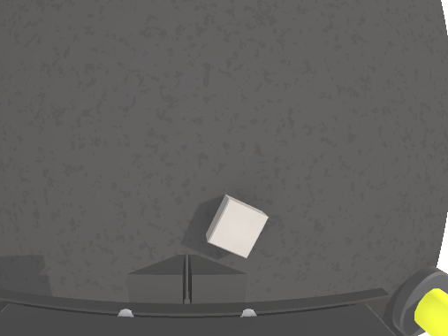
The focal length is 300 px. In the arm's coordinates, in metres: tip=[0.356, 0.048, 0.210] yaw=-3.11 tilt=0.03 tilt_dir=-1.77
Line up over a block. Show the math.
Block: at (236, 226)
Where the gripper would land: (186, 207)
Gap right in the image ≈ 0.039 m
Gap up in the image ≈ -0.010 m
Image right, in the arm's axes = (cos(yaw), sin(yaw)) = (cos(-3.11), sin(-3.11)) = (-1.000, -0.032)
Image up, in the arm's axes = (-sin(yaw), cos(yaw)) = (0.032, -1.000)
Move = gap right × image right + gap up × image up = 0.039 × (-1.000, -0.032) + (-0.010) × (0.032, -1.000) = (-0.039, 0.009) m
New position = tip + move = (0.356, 0.048) + (-0.039, 0.009) = (0.317, 0.057) m
Length of the move = √((-0.039)² + 0.009²) = 0.040 m
Lined up already (within 0.02 m)? 0.040 ≥ 0.02, so no
